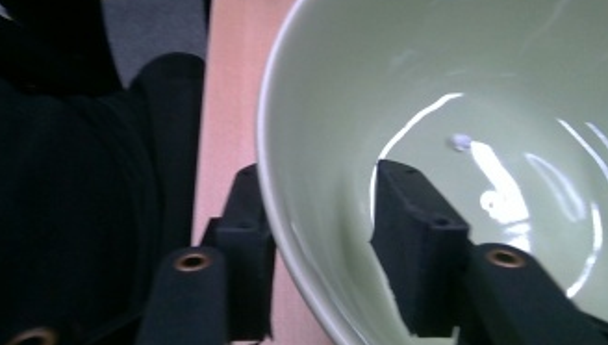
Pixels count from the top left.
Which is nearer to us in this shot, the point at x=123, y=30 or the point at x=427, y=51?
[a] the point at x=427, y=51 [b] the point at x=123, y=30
a
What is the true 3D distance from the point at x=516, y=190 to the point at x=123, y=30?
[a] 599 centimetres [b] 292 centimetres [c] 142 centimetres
c
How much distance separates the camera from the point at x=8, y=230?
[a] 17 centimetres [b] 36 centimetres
a
